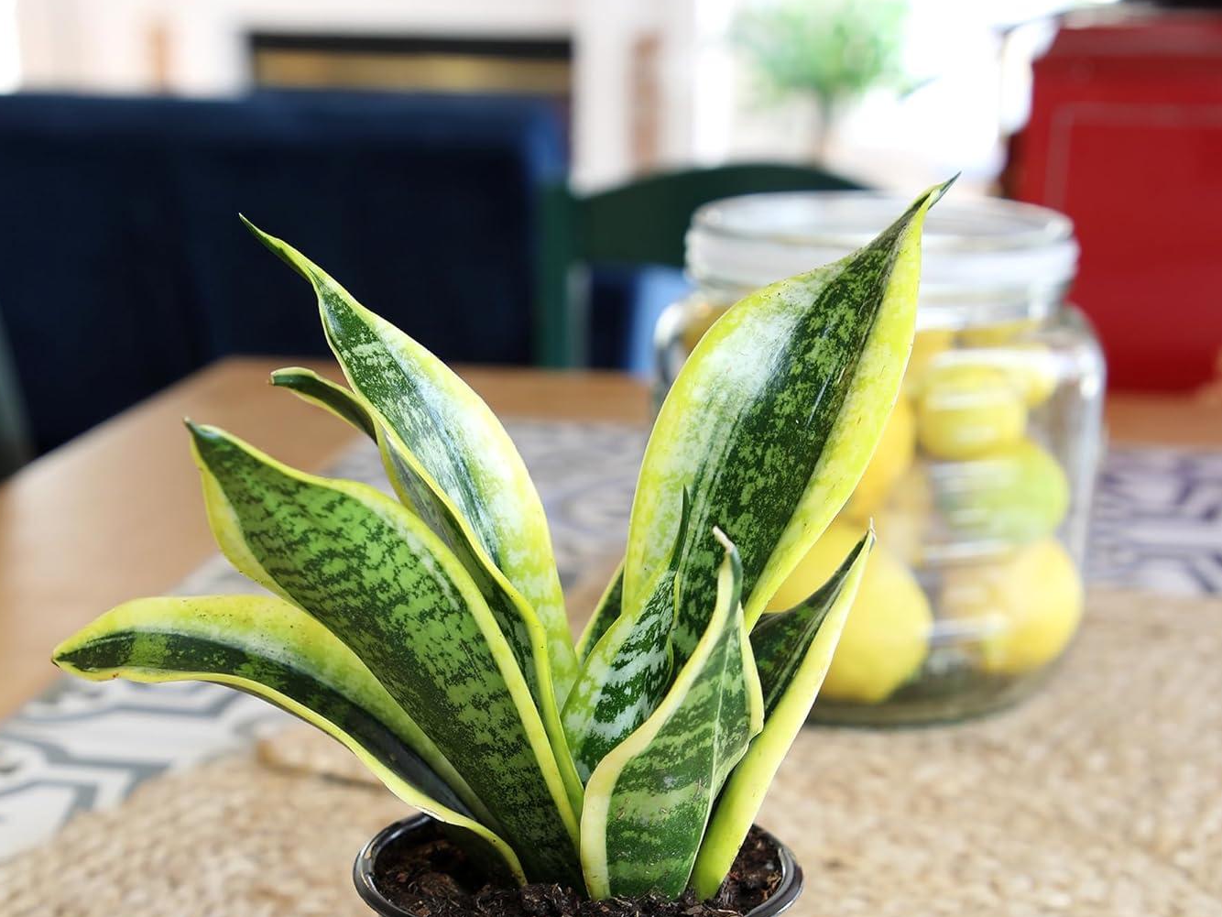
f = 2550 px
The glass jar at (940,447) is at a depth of 107.4 cm.
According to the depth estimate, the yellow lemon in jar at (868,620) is 106.1 cm from the camera.
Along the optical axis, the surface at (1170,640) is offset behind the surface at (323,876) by 24.7 cm.
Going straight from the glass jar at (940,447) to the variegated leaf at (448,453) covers 39.2 cm.
